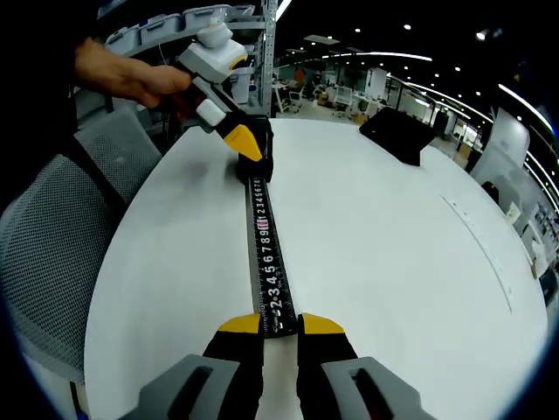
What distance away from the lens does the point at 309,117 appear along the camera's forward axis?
3133 mm

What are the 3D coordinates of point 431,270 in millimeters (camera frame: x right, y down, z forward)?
(180, 58, 163)

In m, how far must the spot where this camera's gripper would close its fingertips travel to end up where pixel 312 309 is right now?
0.024

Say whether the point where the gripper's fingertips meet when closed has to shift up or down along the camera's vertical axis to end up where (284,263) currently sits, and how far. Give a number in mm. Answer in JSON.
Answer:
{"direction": "up", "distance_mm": 24}

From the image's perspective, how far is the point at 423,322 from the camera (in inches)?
4.75

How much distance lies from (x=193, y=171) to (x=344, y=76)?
5.896m

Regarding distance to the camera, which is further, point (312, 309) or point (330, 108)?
point (330, 108)

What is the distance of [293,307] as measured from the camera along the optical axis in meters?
0.117

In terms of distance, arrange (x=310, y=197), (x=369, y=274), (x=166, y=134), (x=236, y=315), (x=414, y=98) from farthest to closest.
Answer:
(x=414, y=98)
(x=166, y=134)
(x=310, y=197)
(x=369, y=274)
(x=236, y=315)

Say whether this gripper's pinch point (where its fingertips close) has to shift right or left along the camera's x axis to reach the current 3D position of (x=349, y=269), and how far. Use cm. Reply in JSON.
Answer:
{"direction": "right", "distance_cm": 6.0}

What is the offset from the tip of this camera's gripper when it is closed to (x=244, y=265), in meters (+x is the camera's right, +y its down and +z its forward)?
(-0.037, -0.023, 0.035)

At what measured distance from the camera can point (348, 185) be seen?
0.267 metres

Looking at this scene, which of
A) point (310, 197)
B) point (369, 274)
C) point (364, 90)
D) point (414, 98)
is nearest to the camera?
point (369, 274)

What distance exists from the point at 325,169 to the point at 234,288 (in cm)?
23.7

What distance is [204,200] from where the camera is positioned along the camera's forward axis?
8.64 inches

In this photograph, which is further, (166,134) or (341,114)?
(341,114)

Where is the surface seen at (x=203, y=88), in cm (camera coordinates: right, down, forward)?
(-9.2, -15.8, 16.3)

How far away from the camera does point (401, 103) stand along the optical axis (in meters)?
3.637

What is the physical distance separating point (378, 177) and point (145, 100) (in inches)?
15.16

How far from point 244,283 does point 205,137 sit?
0.392 m

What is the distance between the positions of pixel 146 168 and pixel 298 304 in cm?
35.8

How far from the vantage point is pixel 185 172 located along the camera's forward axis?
0.271 meters

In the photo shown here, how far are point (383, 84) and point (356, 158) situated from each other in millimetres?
5817

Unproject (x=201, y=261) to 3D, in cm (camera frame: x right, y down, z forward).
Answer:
(-7.5, 3.6, 15.9)

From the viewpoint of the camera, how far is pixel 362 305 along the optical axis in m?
0.138

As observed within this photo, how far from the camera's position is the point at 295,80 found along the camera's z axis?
376.5 cm

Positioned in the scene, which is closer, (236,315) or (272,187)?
(236,315)
